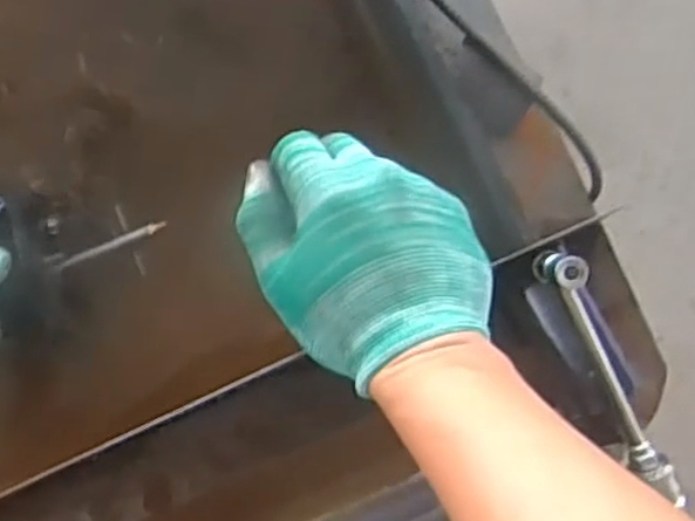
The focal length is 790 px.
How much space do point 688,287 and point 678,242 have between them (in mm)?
73

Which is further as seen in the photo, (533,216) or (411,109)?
(411,109)

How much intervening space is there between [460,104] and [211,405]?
0.223 m

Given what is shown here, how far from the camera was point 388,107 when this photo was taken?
1.973 ft

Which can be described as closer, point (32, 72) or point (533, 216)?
point (533, 216)

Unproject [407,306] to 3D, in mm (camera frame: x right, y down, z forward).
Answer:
(25, 20, 366)

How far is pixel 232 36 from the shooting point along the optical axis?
0.621 m

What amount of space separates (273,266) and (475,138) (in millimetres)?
160

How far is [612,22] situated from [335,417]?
1012 mm

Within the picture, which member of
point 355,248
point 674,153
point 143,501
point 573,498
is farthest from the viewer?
point 674,153

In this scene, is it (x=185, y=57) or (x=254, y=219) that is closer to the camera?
(x=254, y=219)

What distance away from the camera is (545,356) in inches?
17.78

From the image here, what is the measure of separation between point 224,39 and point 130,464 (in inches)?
13.69

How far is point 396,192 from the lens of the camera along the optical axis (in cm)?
37.2

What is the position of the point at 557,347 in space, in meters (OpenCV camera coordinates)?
(0.108, 0.045, 0.440)

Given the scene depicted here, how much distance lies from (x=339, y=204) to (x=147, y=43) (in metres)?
0.338

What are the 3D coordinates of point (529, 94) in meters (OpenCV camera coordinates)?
(0.098, -0.093, 0.453)

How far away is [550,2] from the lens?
1.266 m

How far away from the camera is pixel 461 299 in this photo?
1.264ft

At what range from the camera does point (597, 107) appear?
4.179 ft

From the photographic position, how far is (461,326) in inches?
14.73

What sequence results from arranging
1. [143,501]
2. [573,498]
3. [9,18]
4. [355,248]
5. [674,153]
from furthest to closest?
[674,153], [9,18], [143,501], [355,248], [573,498]

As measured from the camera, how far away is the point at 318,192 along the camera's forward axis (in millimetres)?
365
